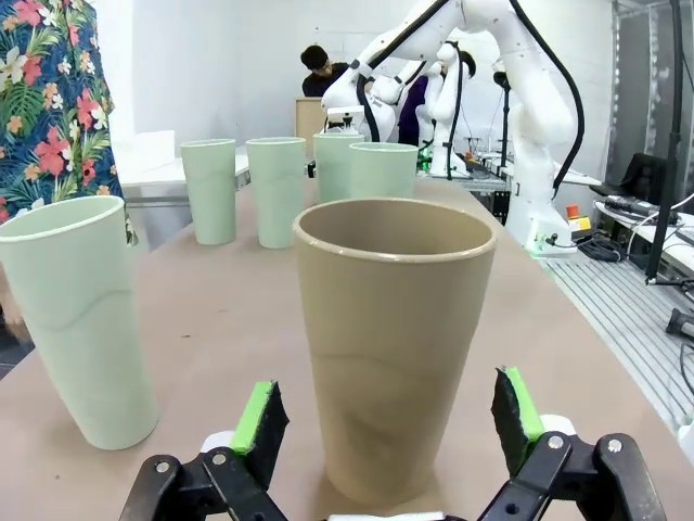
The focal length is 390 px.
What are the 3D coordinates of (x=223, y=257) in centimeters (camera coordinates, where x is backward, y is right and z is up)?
(-54.7, -17.8, 1.3)

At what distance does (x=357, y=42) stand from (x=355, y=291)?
155.00 inches

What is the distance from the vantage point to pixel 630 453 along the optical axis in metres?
0.07

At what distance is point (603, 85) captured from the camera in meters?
3.14

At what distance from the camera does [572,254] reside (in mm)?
947

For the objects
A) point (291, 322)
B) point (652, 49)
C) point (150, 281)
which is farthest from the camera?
point (652, 49)

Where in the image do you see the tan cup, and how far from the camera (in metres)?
(393, 335), 0.142 metres

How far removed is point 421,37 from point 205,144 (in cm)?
58.0

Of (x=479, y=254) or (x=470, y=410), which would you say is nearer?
(x=479, y=254)

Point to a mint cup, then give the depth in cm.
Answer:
(75, 325), 17.7 cm

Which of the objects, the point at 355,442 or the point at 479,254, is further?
the point at 355,442

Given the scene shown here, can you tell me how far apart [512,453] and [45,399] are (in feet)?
1.14

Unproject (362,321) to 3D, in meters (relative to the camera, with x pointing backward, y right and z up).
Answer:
(-0.142, 0.005, -0.020)

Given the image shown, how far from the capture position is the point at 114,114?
167.9 cm

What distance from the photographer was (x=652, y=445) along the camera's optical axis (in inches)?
8.50

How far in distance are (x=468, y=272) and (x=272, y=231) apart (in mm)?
467

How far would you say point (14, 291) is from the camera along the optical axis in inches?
6.34

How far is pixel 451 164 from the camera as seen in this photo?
6.899 feet

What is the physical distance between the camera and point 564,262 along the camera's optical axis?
0.93 meters
